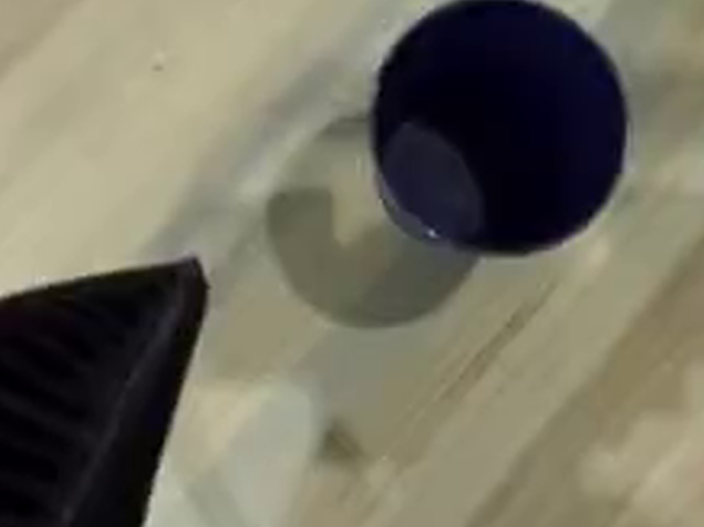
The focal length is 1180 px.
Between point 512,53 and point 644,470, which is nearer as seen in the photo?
point 512,53

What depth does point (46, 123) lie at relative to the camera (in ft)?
1.39

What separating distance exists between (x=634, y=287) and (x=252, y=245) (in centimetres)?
14.1

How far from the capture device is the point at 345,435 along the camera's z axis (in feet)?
1.39

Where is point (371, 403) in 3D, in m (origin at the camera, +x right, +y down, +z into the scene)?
(0.007, 0.049, 0.424)

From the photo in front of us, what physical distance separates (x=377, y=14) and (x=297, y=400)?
0.14 meters

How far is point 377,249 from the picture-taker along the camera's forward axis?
1.401 ft

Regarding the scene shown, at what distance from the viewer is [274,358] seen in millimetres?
422

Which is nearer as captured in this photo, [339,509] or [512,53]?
[512,53]

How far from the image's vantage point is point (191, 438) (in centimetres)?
41.9

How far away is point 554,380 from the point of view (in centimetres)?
42.8

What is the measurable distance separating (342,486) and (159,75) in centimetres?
16.0

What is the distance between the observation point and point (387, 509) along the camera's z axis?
0.42m

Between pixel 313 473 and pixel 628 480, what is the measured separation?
4.48 inches

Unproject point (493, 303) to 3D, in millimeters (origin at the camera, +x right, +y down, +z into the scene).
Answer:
(52, 14, 429)

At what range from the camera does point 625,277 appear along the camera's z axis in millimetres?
432
